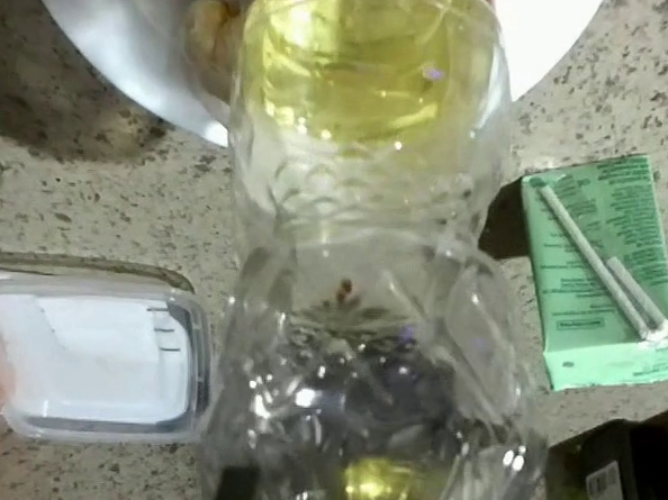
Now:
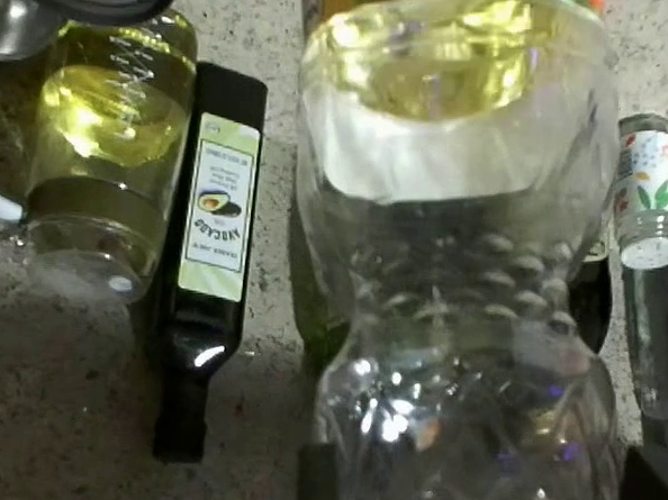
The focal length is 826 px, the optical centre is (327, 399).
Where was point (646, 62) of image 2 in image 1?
out of view
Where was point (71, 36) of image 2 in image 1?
hidden
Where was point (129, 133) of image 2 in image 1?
out of view
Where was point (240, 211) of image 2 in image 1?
out of view
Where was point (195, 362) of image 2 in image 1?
out of view
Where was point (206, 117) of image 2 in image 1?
hidden
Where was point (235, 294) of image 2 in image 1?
out of view
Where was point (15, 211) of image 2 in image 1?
out of view
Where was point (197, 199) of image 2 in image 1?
out of view
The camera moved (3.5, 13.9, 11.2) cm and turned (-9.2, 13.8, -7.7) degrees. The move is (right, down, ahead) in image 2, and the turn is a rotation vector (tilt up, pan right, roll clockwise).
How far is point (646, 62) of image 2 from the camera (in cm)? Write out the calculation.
Match in image 1: out of view, so can't triangulate
Depth by eye ≈ 55.1 cm
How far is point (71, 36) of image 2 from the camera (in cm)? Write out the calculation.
Match in image 1: hidden, so can't triangulate
Depth by eye ≈ 48.9 cm
